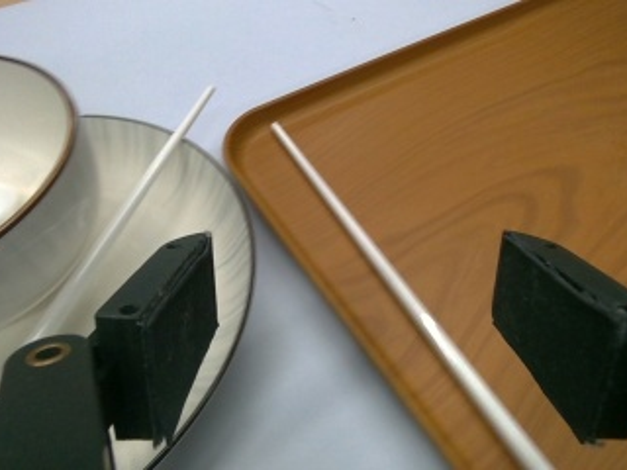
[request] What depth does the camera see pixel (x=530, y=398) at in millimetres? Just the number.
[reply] 159
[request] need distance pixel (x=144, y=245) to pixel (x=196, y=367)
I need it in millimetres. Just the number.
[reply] 117
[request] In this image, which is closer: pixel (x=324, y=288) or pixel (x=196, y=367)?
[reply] pixel (x=196, y=367)
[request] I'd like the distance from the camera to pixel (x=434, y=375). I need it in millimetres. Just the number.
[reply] 164
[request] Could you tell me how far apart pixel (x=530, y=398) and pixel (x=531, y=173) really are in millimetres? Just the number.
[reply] 120
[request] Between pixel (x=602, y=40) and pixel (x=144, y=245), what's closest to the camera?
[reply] pixel (x=144, y=245)
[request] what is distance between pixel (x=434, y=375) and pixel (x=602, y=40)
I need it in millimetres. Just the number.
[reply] 283
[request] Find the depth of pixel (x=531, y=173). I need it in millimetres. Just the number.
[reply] 225
